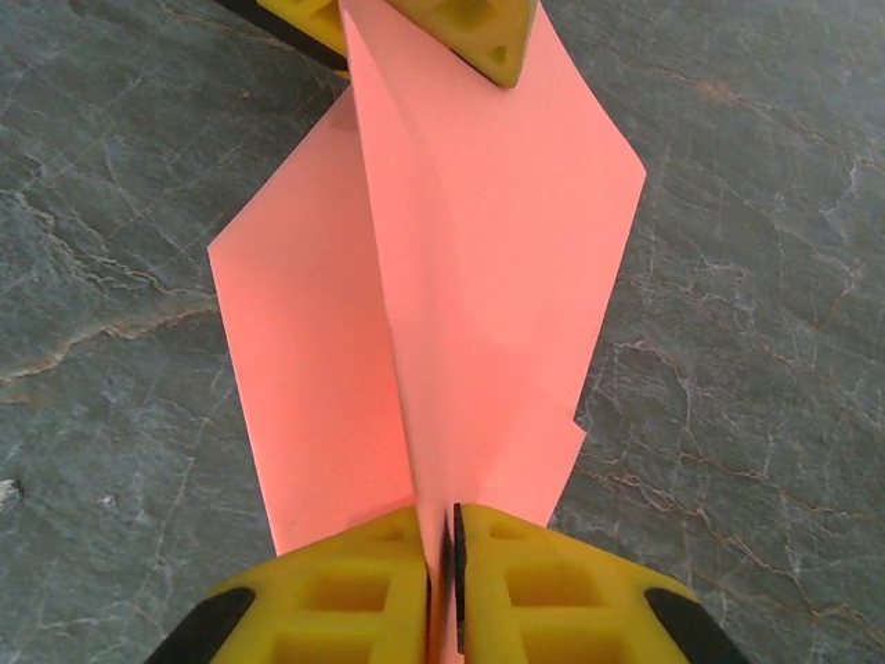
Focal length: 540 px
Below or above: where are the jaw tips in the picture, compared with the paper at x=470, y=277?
below
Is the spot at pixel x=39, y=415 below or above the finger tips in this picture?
above
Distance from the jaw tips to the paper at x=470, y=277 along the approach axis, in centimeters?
6.2cm
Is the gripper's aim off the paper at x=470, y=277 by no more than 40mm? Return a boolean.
true
